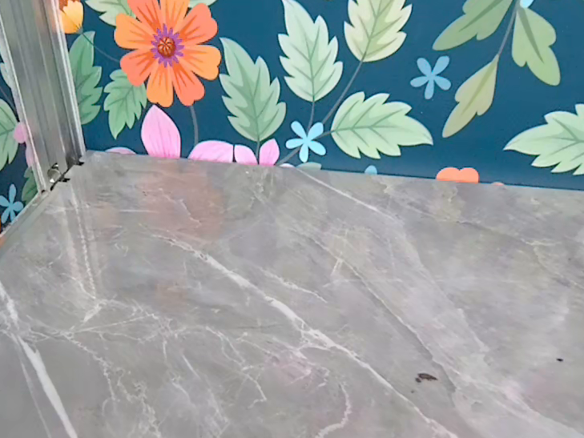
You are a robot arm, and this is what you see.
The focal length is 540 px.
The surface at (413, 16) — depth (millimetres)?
around 405 millimetres
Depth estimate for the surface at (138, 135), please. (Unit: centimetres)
around 47.9 centimetres
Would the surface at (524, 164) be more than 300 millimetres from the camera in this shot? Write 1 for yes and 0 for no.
1
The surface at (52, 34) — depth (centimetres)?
around 44.9 centimetres
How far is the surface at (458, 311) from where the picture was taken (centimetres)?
around 30.6 centimetres
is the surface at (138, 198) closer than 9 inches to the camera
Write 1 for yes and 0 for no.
0
